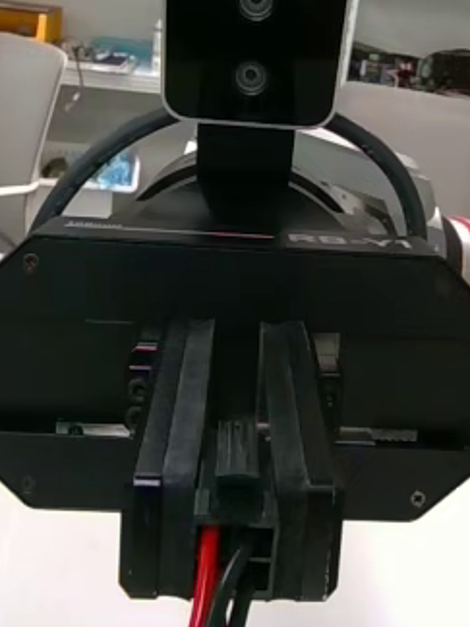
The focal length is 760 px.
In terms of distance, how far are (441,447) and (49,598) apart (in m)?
0.519

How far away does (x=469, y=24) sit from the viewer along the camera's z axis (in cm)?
278.7

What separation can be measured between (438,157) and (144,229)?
1.813 m

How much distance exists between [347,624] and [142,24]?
242.0 cm

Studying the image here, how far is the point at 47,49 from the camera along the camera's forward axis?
1.743 m

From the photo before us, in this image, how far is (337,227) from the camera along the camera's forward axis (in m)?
0.197

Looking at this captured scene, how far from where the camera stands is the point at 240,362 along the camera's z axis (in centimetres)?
17.3

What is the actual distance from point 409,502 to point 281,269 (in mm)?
65

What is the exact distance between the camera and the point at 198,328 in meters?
0.163

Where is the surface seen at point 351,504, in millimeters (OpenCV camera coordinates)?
(28, 45, 184)

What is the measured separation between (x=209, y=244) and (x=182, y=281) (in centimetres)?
1.0

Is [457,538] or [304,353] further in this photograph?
[457,538]

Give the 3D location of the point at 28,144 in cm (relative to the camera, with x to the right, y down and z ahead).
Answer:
(-45.6, -37.7, 168.9)

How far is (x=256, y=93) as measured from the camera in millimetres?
180

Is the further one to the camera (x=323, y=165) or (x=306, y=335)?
(x=323, y=165)

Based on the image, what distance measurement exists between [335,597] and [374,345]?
0.536 meters

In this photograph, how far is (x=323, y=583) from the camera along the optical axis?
114 millimetres

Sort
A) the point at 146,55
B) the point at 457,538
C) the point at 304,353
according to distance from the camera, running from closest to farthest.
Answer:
1. the point at 304,353
2. the point at 457,538
3. the point at 146,55

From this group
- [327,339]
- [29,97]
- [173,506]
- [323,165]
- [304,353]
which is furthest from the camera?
[29,97]

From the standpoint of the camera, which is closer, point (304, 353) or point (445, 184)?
point (304, 353)

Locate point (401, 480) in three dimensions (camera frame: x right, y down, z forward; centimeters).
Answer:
(3.9, 3.9, 18.1)

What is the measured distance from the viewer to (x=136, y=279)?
0.557ft

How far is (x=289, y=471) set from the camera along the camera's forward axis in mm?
115
